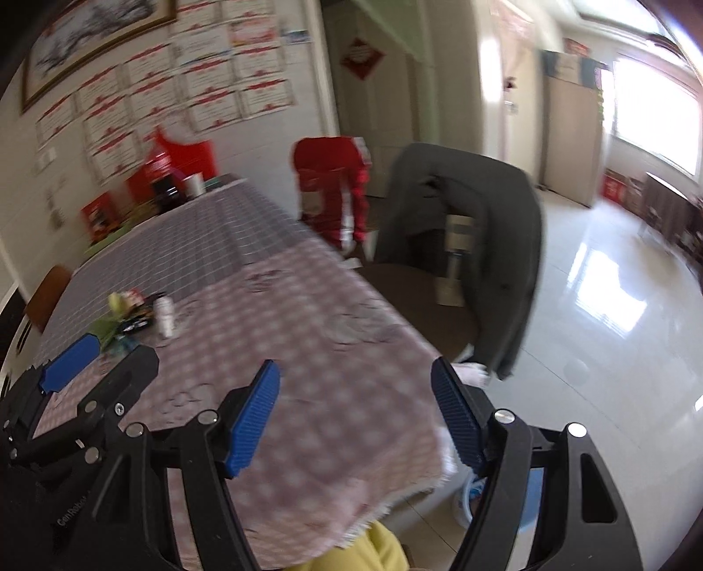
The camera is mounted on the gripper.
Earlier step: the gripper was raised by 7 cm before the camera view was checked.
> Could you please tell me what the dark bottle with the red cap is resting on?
The table
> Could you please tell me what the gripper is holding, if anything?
Nothing
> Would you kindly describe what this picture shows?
A black gripper with blue pads is in front of a table with a checkered cloth, in a home with a shiny tiled floor and certificates on the wall.
> closest to cam between the spot at (482, 351) and the spot at (341, 88)? Tell me briefly.
The spot at (482, 351), by the look of it.
> Which is nearer to us in this shot, the blue bin at pixel (465, 501) or the spot at (393, 153)? Use a full sentence.
The blue bin at pixel (465, 501) is closer to the camera.
> What's the camera's distance to the spot at (195, 395)? Tell me briefly.
The camera is 23.9cm from the spot at (195, 395).
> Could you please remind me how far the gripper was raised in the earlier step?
The gripper was raised by 7 cm.
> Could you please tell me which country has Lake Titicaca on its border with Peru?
Bolivia
